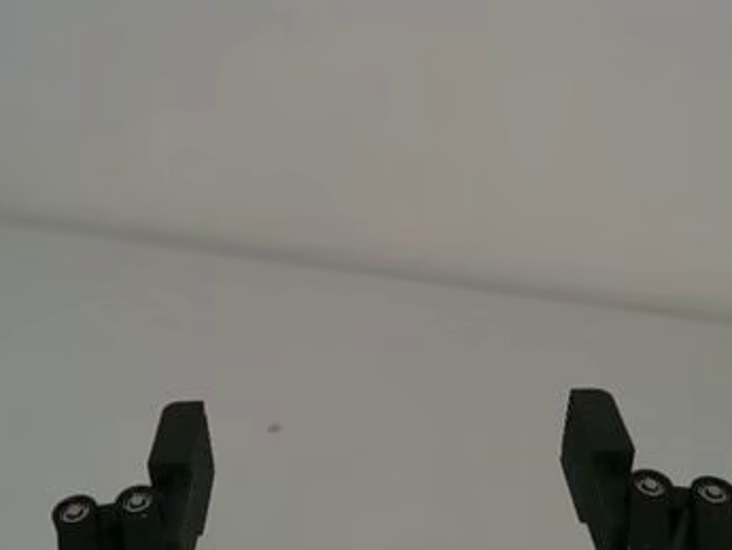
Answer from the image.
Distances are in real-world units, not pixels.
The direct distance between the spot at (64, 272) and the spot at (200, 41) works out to 18 centimeters.
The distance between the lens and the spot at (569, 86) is 49 centimeters.
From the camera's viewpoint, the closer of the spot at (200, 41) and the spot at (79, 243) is the spot at (200, 41).
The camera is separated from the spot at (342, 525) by 38 centimeters.
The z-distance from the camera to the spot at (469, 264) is 55 centimeters.
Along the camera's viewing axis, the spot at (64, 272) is 55 centimeters out.
